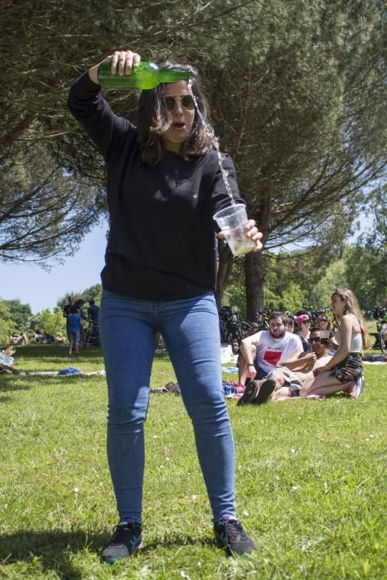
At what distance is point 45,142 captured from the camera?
656 inches

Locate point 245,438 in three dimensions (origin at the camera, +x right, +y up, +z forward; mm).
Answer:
(400, -1140, 5188)

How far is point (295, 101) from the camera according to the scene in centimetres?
1627

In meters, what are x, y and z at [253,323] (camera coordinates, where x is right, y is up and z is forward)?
(1.73, -0.97, 19.61)

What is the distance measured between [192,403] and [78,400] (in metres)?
5.82

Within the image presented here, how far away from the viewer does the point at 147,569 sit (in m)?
2.48

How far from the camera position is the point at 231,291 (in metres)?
51.3

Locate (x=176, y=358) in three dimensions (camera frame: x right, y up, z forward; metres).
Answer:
(-0.07, -0.27, 2.70)

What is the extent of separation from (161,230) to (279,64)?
46.8 feet

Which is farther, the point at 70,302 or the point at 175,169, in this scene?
the point at 70,302

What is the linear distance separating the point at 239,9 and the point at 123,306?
9.08m

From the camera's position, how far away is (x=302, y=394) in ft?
27.3

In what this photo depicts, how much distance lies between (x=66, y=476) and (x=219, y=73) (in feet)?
44.3

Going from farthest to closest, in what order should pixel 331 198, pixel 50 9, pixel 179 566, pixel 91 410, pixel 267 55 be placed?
pixel 331 198 > pixel 267 55 > pixel 50 9 > pixel 91 410 > pixel 179 566

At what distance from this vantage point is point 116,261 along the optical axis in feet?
8.87

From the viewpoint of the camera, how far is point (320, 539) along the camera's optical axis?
9.00 feet

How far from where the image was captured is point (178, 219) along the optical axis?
8.68ft

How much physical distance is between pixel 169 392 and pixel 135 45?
5.06 m

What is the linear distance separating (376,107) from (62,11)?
11453 mm

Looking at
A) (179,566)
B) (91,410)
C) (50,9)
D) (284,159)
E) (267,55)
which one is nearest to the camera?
(179,566)

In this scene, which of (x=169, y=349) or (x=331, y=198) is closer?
(x=169, y=349)

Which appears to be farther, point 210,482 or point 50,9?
point 50,9

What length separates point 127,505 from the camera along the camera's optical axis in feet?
8.76
